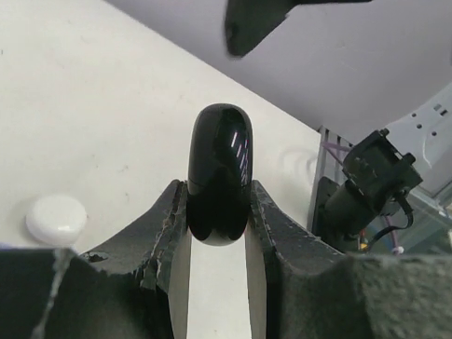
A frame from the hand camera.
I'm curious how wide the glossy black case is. Best guess: 2.0 centimeters.
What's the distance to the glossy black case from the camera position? About 11.0 centimeters from the camera.
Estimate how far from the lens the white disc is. I'd say 31.1 centimeters.
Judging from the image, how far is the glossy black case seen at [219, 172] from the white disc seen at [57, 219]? Somewhere around 25.1 centimeters.
